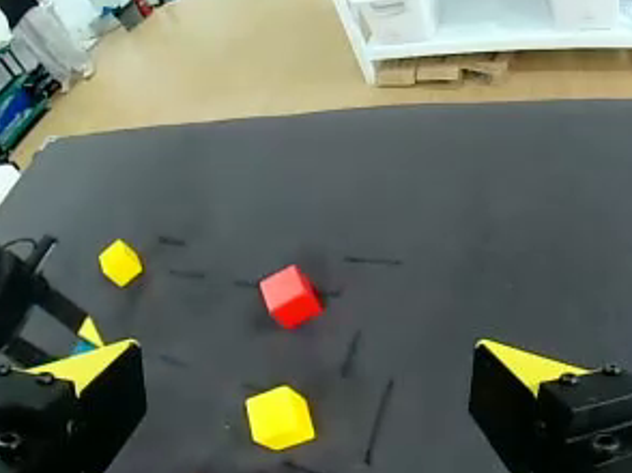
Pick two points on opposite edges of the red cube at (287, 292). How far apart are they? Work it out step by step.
Actual size ≈ 4.1 cm
Edges: (277, 272), (302, 322)
Apparent size = √((302 − 277)² + (322 − 272)²) = 56 px
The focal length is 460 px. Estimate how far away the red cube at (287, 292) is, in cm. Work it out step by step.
Distance from the camera = focal length × actual size / apparent size = 460 × 4.1 / 56 = 33.7 cm
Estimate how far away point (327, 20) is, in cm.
243.5
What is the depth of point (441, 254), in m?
0.322
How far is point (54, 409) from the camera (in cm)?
6.4
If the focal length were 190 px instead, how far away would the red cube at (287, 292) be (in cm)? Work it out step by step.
Distance from the camera = focal length × actual size / apparent size = 190 × 4.1 / 56 = 13.9 cm
